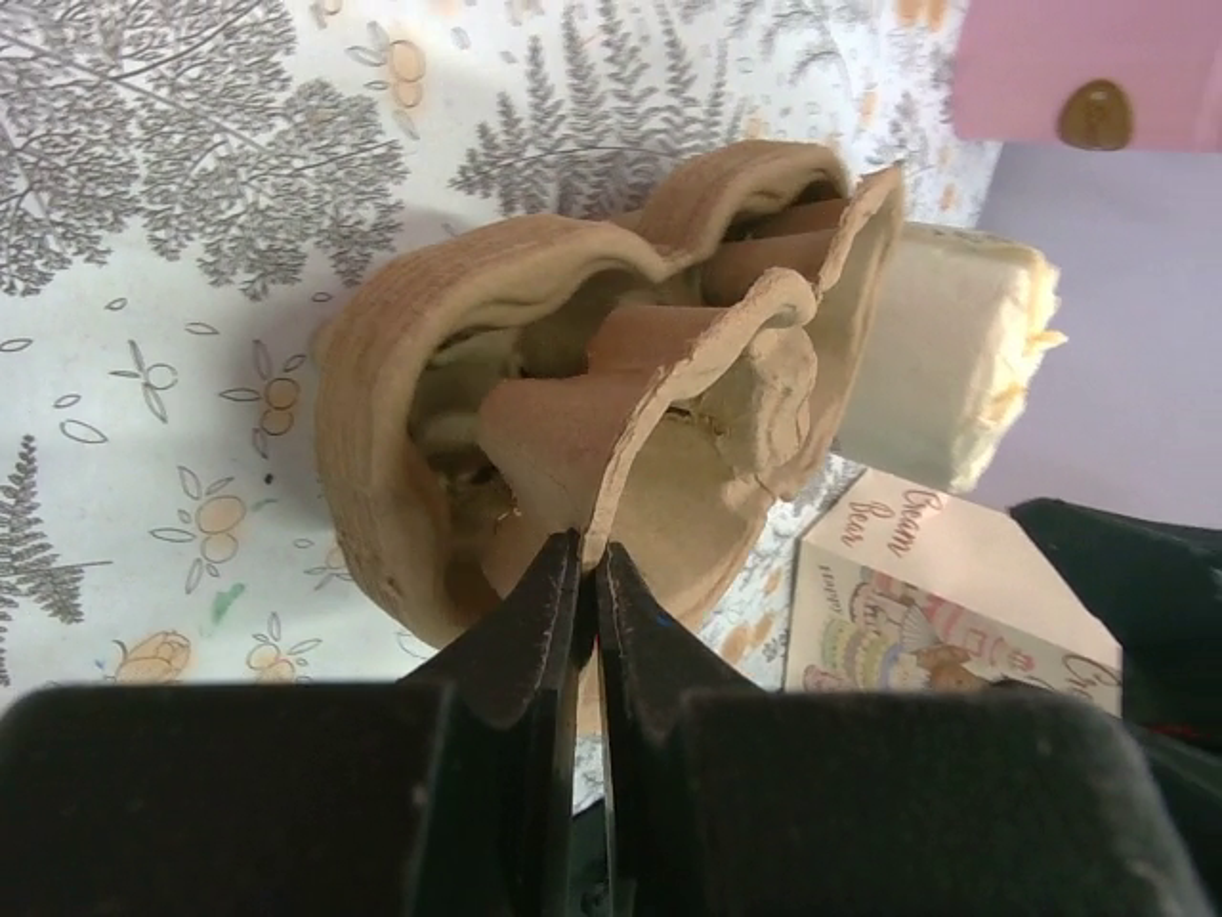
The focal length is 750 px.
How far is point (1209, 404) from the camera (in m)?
0.56
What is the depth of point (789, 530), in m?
0.51
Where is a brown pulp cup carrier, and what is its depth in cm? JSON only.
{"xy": [634, 377], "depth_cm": 15.1}
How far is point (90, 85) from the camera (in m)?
0.15
